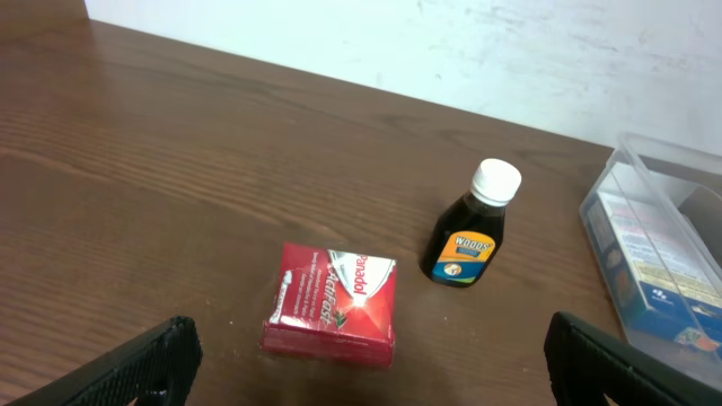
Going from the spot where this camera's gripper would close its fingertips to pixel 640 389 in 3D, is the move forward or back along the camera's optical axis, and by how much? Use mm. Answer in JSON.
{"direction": "back", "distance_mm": 31}

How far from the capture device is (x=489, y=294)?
0.313m

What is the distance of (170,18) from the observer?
1.914 feet

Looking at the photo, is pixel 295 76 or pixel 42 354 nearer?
pixel 42 354

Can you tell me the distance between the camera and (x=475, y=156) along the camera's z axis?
0.490m

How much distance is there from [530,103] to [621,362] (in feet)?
1.896

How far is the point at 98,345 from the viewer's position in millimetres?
224

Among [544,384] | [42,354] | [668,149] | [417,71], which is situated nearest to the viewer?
[42,354]

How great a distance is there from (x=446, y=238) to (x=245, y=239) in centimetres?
16.6

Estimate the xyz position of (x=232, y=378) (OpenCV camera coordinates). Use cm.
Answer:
(-8.1, 10.8, 22.5)

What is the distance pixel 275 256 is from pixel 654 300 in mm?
298

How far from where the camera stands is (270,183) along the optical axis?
1.219 feet

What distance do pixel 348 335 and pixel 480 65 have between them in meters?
0.471

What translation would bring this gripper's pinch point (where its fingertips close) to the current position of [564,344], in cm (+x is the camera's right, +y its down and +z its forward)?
(4.9, 0.0, -0.8)

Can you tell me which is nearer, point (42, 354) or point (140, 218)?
point (42, 354)

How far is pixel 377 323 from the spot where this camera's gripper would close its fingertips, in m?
0.147

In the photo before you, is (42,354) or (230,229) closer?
(42,354)

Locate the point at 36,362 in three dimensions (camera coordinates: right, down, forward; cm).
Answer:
(-19.1, 9.2, 21.2)

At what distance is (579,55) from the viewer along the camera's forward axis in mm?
518

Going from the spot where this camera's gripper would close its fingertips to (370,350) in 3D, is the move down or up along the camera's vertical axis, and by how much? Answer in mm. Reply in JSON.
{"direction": "down", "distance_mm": 61}

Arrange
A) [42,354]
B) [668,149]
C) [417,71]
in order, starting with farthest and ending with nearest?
[417,71] → [668,149] → [42,354]

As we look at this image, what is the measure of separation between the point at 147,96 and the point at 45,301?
0.984 feet

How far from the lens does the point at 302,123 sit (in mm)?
473

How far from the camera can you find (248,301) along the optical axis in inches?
10.51

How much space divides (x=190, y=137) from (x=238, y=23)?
0.866ft

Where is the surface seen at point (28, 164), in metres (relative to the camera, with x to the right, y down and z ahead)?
(-0.306, -0.036, 0.331)

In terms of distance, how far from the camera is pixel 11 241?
0.268 meters
